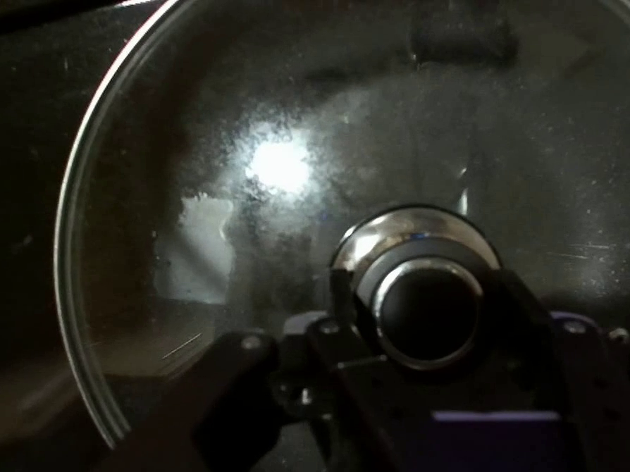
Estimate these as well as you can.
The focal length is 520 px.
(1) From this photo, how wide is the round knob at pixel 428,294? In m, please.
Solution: Looks like 0.032 m.
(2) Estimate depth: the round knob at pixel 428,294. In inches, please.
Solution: Approximately 6.0 in.
